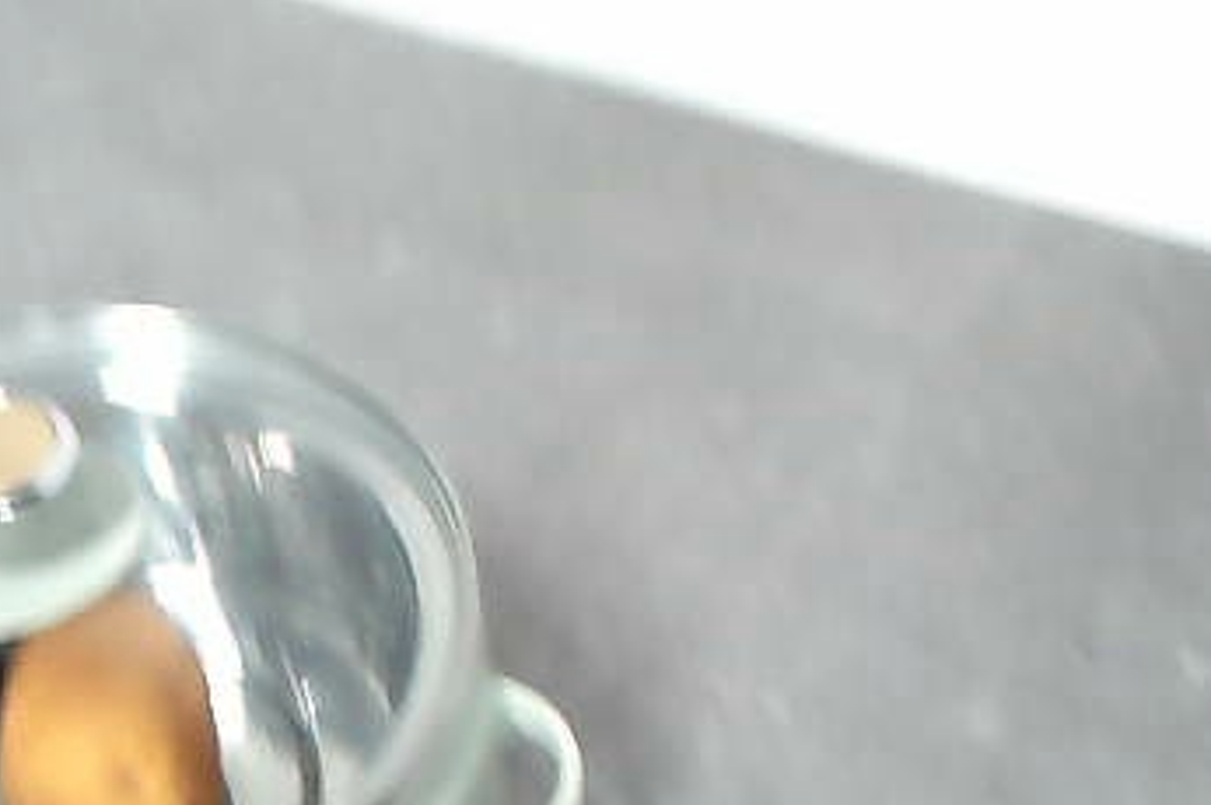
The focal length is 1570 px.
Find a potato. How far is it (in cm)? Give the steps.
Pixel: (106, 754)
Endpoints: (0, 770), (214, 731)
Size in the image = sqrt((214 - 0)^2 + (770 - 731)^2) = 218 px
Real size: about 5.8 cm
Depth = focal length * real size / size in the image = 1570 * 5.8 / 218 = 41.8 cm
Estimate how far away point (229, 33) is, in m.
0.91
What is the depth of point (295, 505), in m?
0.49
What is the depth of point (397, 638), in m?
0.47
